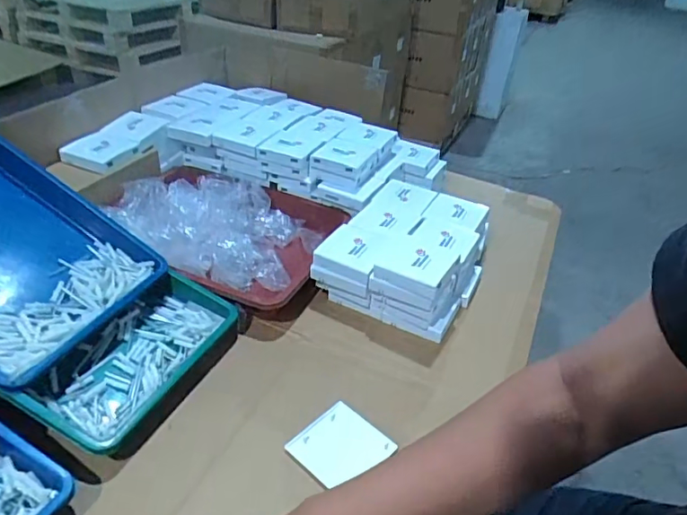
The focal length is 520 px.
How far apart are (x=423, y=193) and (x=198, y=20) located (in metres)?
1.278

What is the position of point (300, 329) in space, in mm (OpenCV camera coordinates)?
(-57, 96, 685)

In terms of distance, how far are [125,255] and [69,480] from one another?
293 millimetres

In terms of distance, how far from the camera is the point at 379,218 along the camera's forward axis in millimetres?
773

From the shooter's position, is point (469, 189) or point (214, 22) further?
point (214, 22)

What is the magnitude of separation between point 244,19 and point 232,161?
114.7 centimetres

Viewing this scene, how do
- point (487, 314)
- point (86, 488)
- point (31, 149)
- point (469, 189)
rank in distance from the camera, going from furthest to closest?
point (469, 189), point (487, 314), point (31, 149), point (86, 488)

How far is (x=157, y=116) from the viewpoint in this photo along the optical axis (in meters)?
0.890

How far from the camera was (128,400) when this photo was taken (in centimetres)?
56.3

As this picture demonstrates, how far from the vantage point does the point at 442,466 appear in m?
0.400

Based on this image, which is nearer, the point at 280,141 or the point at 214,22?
the point at 280,141

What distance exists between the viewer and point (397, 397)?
2.041 ft

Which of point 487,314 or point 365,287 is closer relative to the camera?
point 365,287

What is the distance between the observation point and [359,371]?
25.39 inches

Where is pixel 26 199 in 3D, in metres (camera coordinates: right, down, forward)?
(-0.406, -0.074, 0.668)

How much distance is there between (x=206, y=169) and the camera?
91.6 cm

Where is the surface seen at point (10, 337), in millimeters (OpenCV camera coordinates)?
(-350, 85, 548)

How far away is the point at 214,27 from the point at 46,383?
1470 millimetres

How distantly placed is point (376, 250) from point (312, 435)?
0.256 m

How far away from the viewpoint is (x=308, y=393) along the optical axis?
24.15 inches

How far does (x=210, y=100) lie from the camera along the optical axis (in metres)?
0.946

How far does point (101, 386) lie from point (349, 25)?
146.9 cm

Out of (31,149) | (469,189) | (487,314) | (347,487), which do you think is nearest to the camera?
(347,487)
